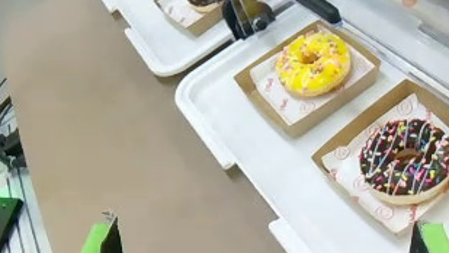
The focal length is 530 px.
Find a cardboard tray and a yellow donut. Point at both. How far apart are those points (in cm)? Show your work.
Cardboard tray: pixel (243, 77), depth ≈ 67.1 cm
Yellow donut: pixel (314, 64), depth ≈ 62.4 cm
Offset in the image plane ≈ 8.6 cm
Depth offset = 67.1 - 62.4 = 4.7 cm
Total distance = √(offset in the image plane² + depth offset²) = √(8.6² + 4.7²) = 9.8 cm
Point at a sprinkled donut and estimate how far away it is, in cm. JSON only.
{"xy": [407, 159], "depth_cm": 49.0}
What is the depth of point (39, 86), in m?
0.90
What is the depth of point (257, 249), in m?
0.53
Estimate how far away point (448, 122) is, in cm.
51.7
